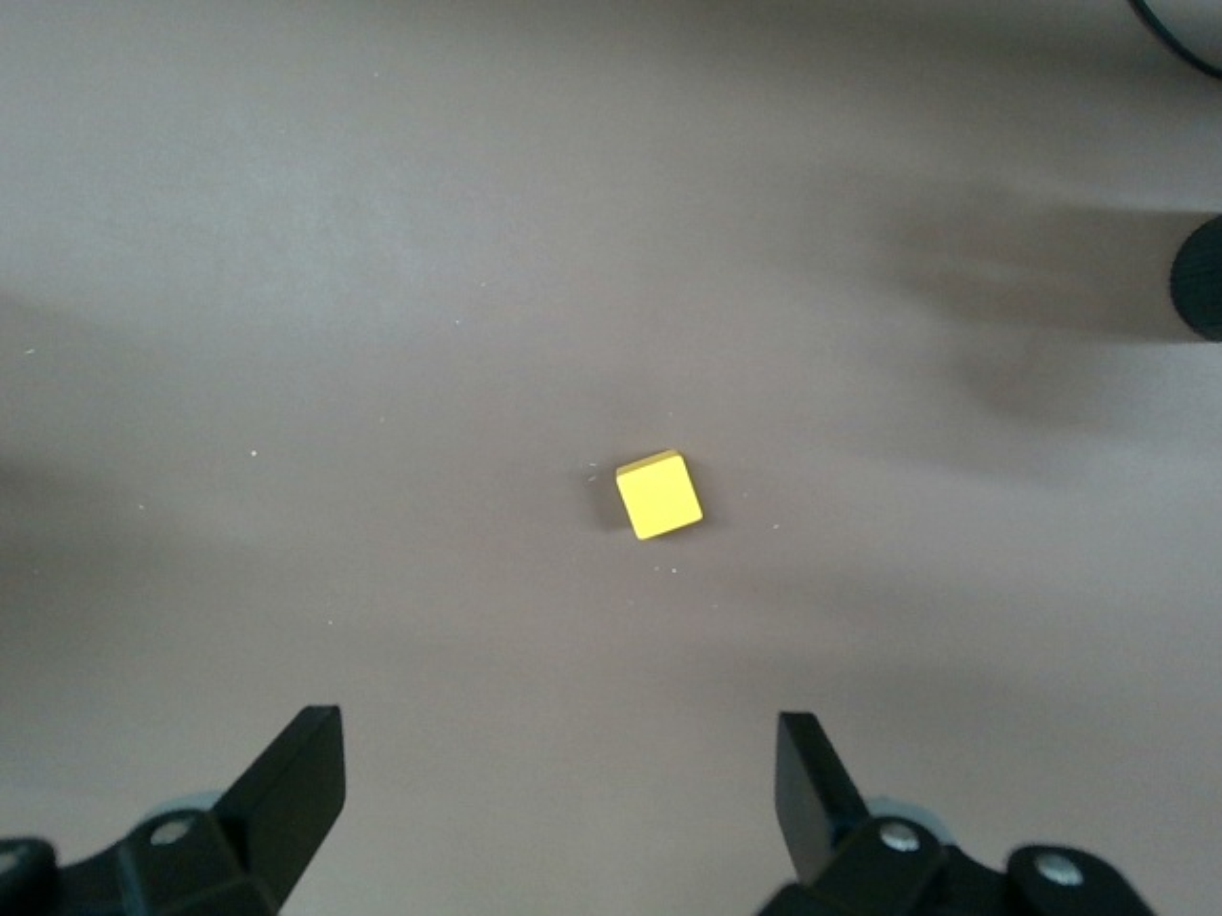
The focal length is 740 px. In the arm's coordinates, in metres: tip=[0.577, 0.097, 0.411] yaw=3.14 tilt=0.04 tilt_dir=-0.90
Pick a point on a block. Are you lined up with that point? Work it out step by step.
Block: at (657, 497)
Going straight down, the gripper lands at: (609, 491)
Error right in the picture ≈ 0.036 m
Error up in the picture ≈ 0.002 m
Picture right, in the arm's axes = (cos(yaw), sin(yaw)) = (cos(3.14), sin(3.14)) = (-1.000, 0.002)
Picture up, in the arm's axes = (-sin(yaw), cos(yaw)) = (-0.002, -1.000)
Move = error right × picture right + error up × picture up = 0.036 × (-1.000, 0.002) + 0.002 × (-0.002, -1.000) = (-0.036, -0.002) m
New position = tip + move = (0.577, 0.097) + (-0.036, -0.002) = (0.541, 0.095) m
Distance to move = √((-0.036)² + (-0.002)²) = 0.036 m
Lined up (within 0.02 m)? 0.036 ≥ 0.02, so no
